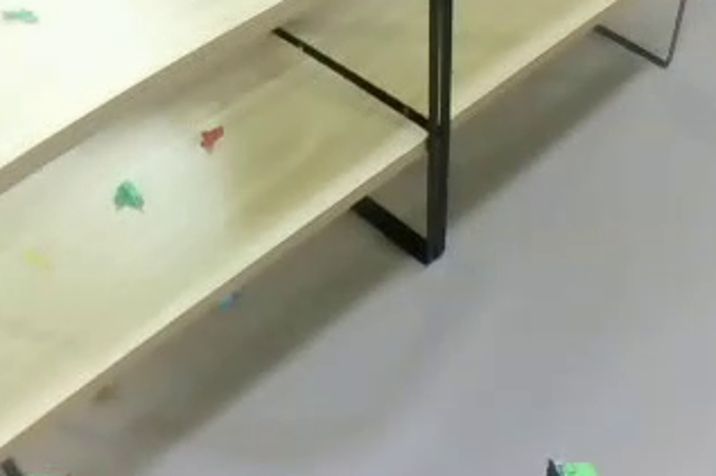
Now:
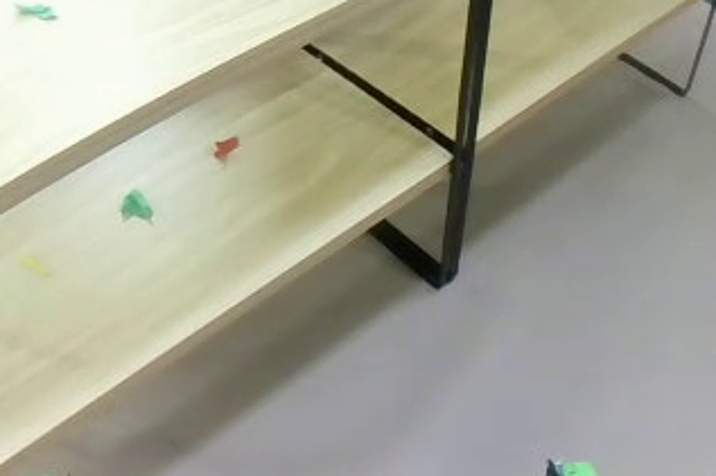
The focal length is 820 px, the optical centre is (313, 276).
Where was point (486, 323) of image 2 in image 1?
[475, 296]
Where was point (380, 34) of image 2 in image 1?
[355, 21]
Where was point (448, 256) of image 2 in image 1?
[433, 232]
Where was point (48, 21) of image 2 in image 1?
[31, 23]
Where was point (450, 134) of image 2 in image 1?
[424, 112]
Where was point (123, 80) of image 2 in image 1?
[99, 73]
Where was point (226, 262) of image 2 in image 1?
[214, 244]
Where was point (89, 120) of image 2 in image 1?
[68, 111]
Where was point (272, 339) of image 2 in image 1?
[268, 320]
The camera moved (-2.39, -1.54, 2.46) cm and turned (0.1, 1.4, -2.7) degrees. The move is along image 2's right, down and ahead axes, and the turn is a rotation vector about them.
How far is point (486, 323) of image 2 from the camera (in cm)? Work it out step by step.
In image 1: (475, 296)
Lens distortion: small
With the camera's turn undone = (475, 296) rotated by (-0.1, -1.4, 2.7) degrees = (453, 304)
Shift in x = 453 − 486 = -33 px
Pixels from centre = 453 − 313 = 140 px
Depth = (focal length × move right − pixels from centre × move ahead) / shift = (820 × (-2.39) − 140 × 2.46) / (-33) = (-1959.8 − 344.4) / (-33) = -2304.2 / (-33) = 69.8 cm
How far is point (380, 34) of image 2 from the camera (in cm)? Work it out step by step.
In image 1: (355, 21)
Lens distortion: too large to triangulate
Depth ≈ 68.0 cm
